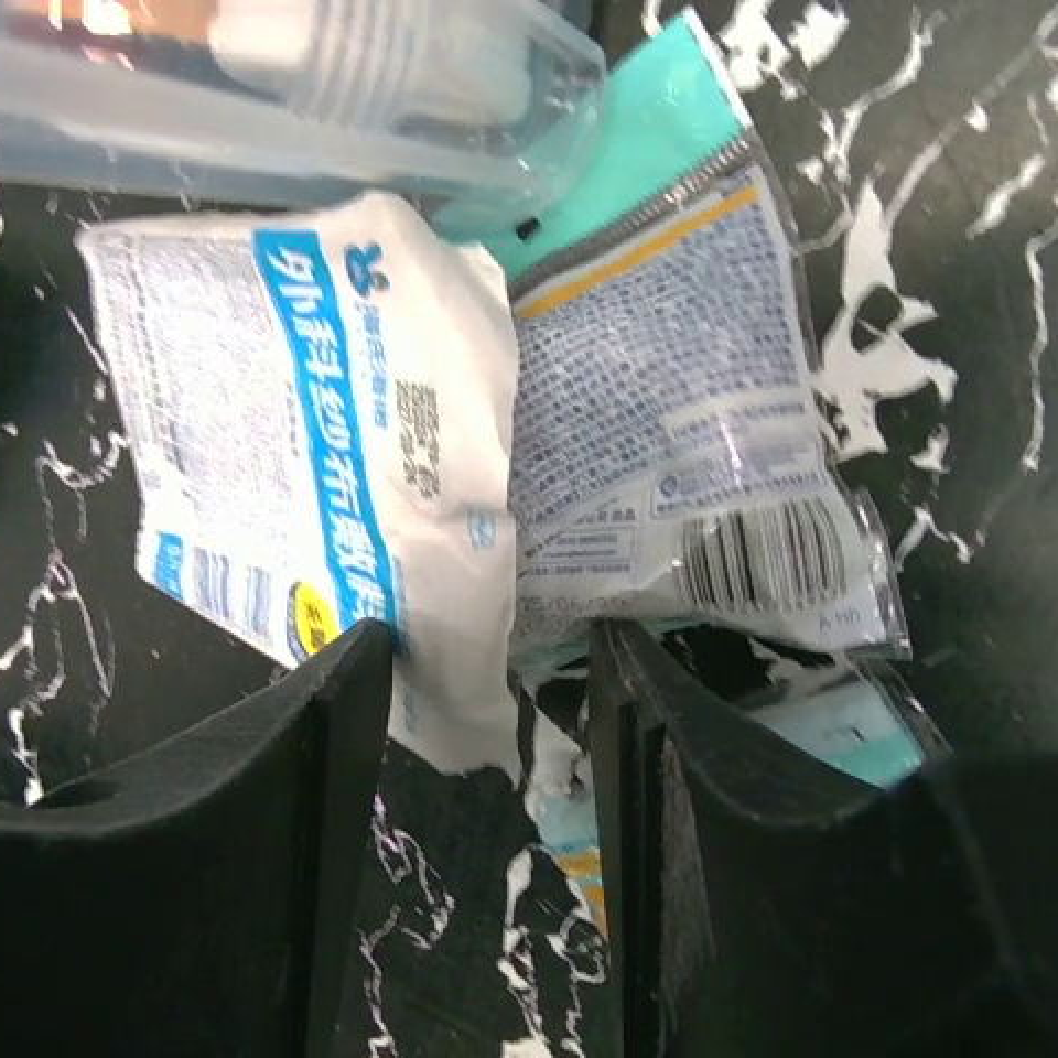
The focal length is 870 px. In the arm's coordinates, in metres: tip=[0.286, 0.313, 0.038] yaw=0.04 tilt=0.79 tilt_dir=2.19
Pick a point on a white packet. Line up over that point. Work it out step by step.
White packet: at (677, 494)
Where the gripper would land: (487, 634)
Offset right in the image ≈ 0.032 m
Offset up in the image ≈ 0.027 m
Image right, in the arm's axes = (cos(yaw), sin(yaw)) = (cos(0.04), sin(0.04)) = (0.999, 0.040)
Image up, in the arm's axes = (-sin(yaw), cos(yaw)) = (-0.040, 0.999)
Move = offset right × image right + offset up × image up = 0.032 × (0.999, 0.040) + 0.027 × (-0.040, 0.999) = (0.031, 0.028) m
Target = tip + move = (0.286, 0.313) + (0.031, 0.028) = (0.317, 0.341) m
Length of the move = √(0.031² + 0.028²) = 0.042 m
Lined up before moving (within 0.02 m)? 0.042 ≥ 0.02, so no
